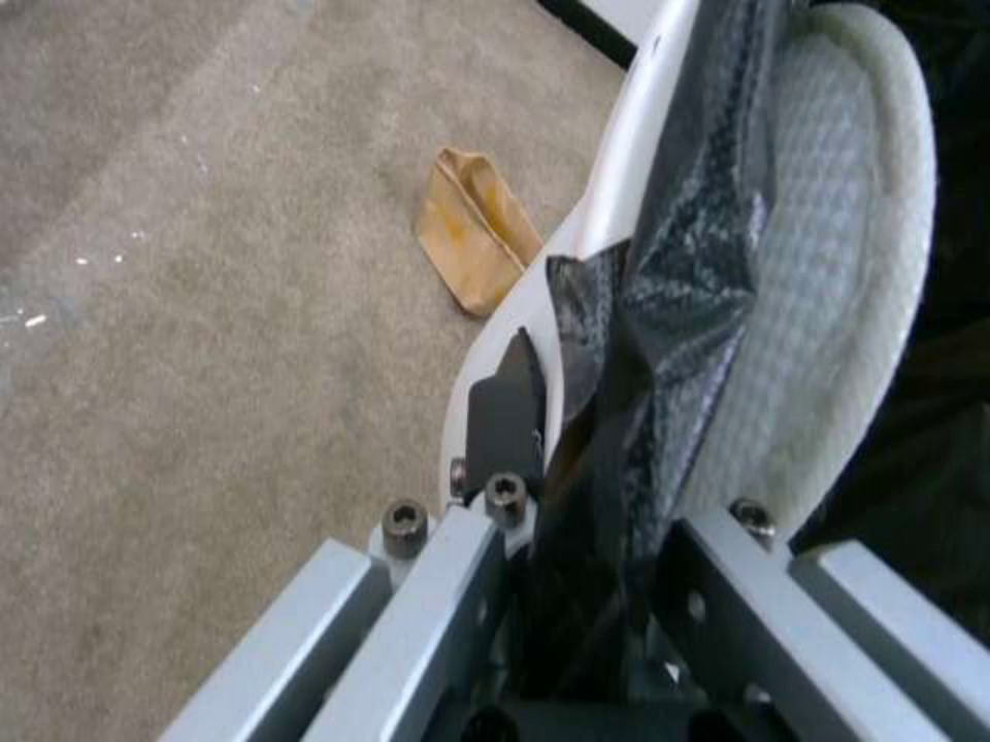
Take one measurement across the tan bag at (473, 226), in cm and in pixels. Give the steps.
Real size ~ 12.6 cm
Opposite edges: (427, 256), (518, 199)
Size in the image = sqrt((518 - 427)**2 + (256 - 199)**2) = 107 px
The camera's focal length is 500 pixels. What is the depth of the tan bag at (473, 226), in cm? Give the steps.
Distance = focal length * real size / size in the image = 500 * 12.6 / 107 = 58.9 cm
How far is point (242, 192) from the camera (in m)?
0.53
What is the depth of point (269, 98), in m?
0.61
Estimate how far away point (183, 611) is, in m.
0.35
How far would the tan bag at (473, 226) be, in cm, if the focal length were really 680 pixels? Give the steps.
Distance = focal length * real size / size in the image = 680 * 12.6 / 107 = 80.1 cm
